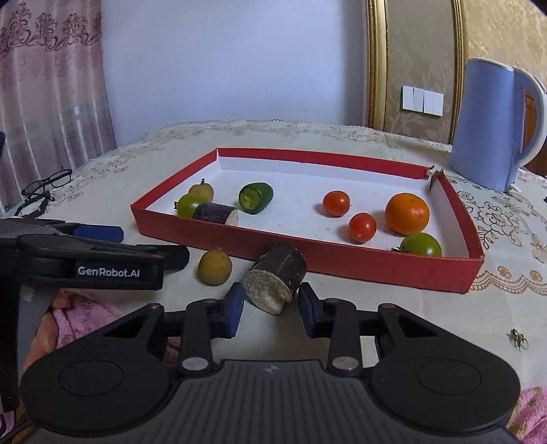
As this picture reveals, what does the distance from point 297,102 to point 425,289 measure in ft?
3.064

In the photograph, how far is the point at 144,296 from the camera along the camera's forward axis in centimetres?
17.5

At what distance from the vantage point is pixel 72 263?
0.327 ft

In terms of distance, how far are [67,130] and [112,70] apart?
0.382m

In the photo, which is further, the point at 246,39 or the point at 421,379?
the point at 246,39

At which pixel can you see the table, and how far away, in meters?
(367, 294), 0.171 meters

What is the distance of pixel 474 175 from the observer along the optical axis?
13.45 inches

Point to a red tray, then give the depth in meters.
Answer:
(342, 263), 0.176 meters

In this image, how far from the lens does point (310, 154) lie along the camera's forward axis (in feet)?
1.096

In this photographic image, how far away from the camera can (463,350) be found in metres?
0.051

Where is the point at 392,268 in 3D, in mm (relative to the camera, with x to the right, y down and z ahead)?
(85, 28, 165)

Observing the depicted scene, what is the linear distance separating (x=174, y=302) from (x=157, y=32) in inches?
48.06

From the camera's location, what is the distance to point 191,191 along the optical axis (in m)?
0.270

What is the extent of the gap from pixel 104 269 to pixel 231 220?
0.114m

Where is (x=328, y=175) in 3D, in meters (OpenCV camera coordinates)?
(0.077, -0.071, 0.334)

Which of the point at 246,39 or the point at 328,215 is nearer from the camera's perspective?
the point at 328,215

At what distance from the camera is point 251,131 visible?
0.591 metres

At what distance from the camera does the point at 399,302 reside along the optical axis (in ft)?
0.532

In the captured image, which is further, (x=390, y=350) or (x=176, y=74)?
(x=176, y=74)
